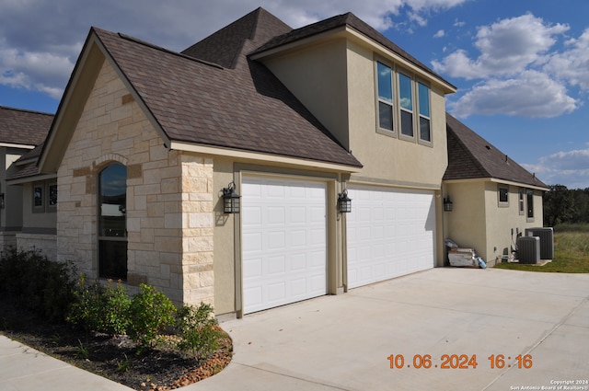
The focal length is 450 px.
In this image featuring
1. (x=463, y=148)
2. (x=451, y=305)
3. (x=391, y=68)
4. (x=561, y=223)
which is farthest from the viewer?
(x=561, y=223)

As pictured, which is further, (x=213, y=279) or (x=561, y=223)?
(x=561, y=223)

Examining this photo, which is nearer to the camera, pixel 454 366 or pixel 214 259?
pixel 454 366

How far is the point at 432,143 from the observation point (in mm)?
14703

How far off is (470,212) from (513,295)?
5.54 m

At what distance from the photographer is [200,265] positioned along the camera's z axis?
23.4ft

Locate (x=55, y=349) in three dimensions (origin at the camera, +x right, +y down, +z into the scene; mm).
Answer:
(-3464, 2229, 6461)

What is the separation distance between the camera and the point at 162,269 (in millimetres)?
7227

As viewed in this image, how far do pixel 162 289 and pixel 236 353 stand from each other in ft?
6.27

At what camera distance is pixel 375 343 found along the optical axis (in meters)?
6.42

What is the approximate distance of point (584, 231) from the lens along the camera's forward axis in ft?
105

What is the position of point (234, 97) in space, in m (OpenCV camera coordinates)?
(-1.31, -2.14, 9.66)

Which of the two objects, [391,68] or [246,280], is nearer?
[246,280]

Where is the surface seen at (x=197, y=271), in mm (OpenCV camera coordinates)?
(-1546, 1216, 7094)

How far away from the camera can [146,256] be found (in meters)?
7.56

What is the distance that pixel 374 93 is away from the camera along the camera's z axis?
11805 millimetres

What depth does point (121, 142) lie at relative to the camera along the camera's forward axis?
26.8 ft

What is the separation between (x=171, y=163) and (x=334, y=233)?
14.4 ft

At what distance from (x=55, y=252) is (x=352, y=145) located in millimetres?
7881

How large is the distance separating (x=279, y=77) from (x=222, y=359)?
342 inches

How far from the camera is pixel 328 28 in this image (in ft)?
35.6

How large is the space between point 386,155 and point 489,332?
627cm

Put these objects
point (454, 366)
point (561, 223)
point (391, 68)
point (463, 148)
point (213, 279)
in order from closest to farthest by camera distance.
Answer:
point (454, 366) < point (213, 279) < point (391, 68) < point (463, 148) < point (561, 223)
